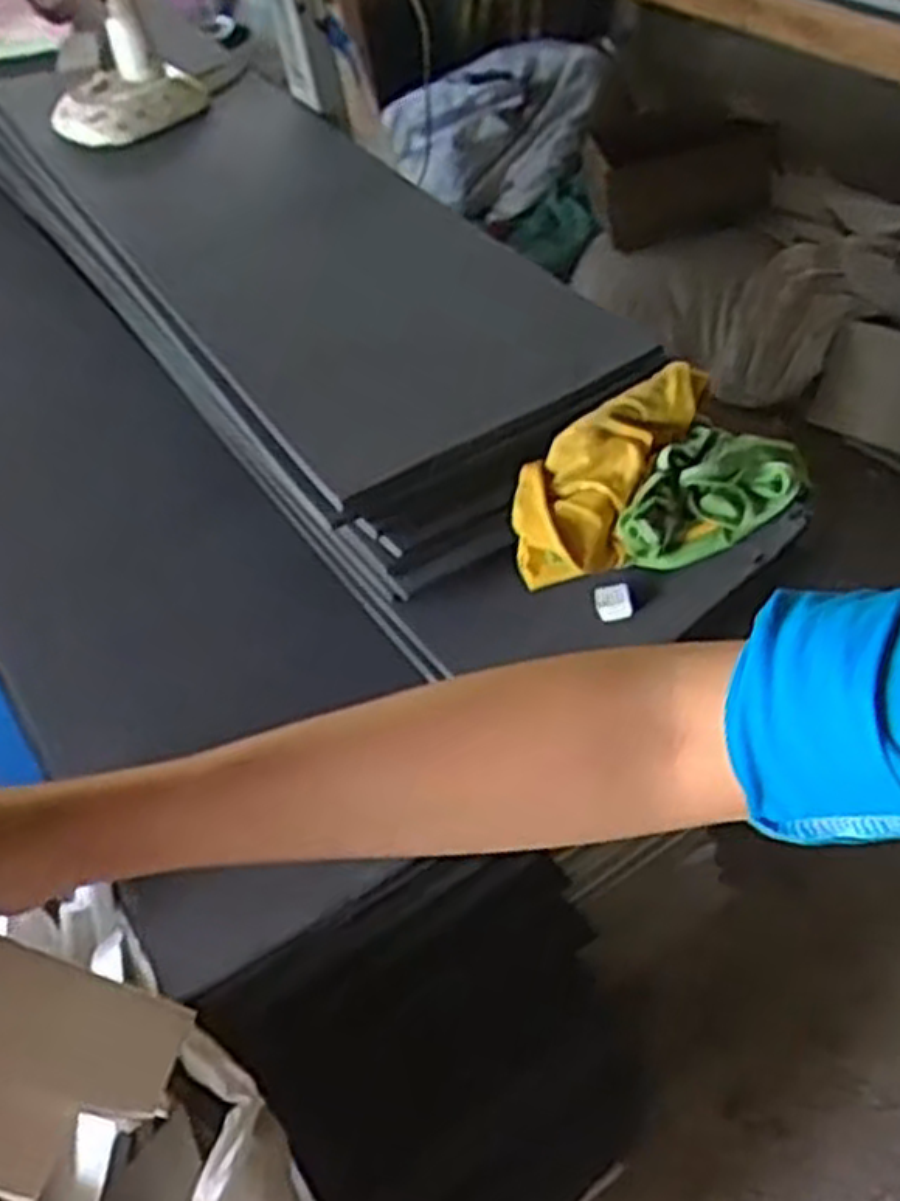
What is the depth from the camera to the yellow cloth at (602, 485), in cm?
88.4
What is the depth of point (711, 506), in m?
0.848
